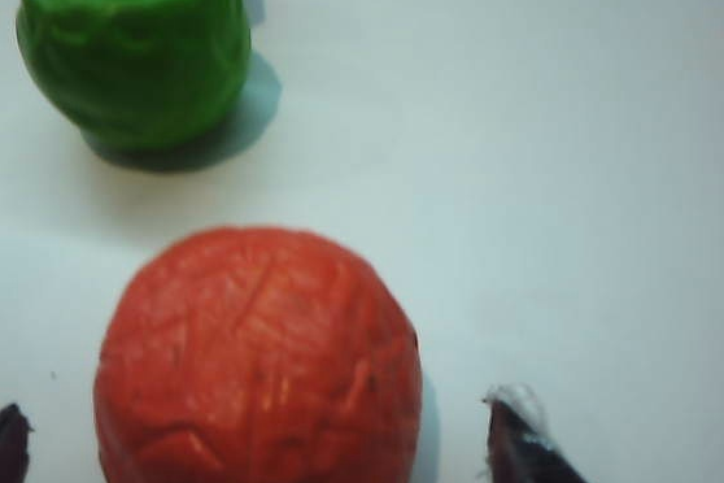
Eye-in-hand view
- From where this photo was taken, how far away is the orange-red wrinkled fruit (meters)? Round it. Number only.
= 0.10
